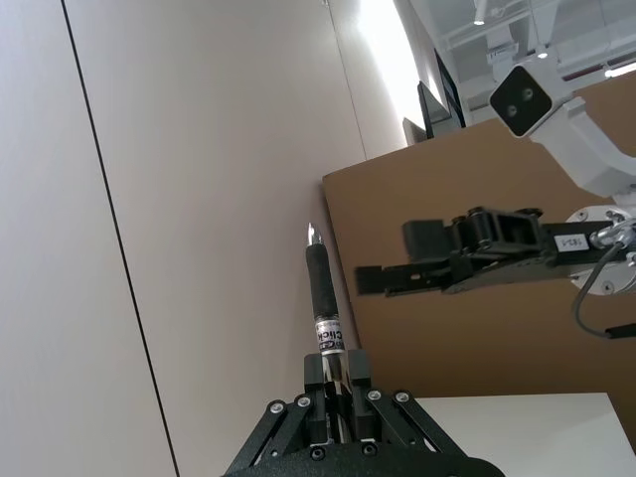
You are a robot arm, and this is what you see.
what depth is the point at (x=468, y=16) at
Maybe 270 cm.
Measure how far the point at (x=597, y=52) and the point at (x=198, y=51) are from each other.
I get 360 cm.
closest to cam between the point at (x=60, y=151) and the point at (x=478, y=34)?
The point at (x=60, y=151), I think.
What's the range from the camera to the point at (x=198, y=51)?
Maybe 67 cm.
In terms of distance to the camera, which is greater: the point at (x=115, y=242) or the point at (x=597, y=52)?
It would be the point at (x=597, y=52).
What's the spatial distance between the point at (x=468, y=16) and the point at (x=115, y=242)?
Roughly 299 cm in a straight line.
